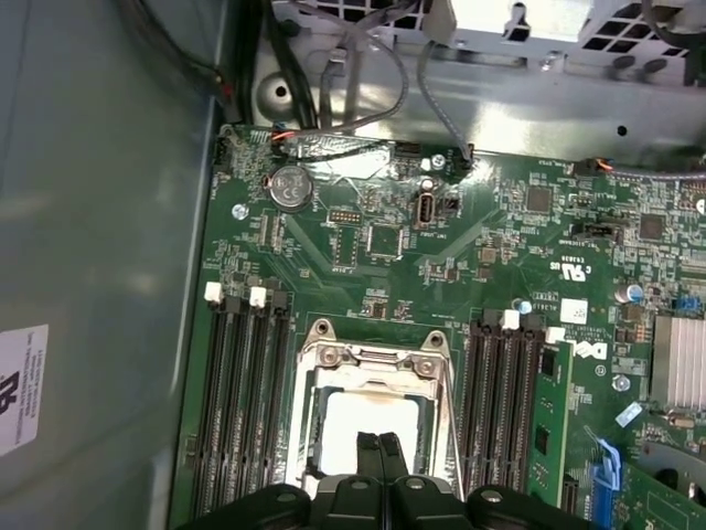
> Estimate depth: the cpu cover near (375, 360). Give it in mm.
Approx. 206 mm
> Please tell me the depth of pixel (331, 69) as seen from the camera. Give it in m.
Approx. 0.233 m
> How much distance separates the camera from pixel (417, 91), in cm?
Approx. 23.4 cm
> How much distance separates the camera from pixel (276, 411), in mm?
Approx. 208 mm
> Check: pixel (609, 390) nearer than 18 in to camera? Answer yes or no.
Yes
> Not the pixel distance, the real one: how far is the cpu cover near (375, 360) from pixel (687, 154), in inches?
Approx. 7.9 in
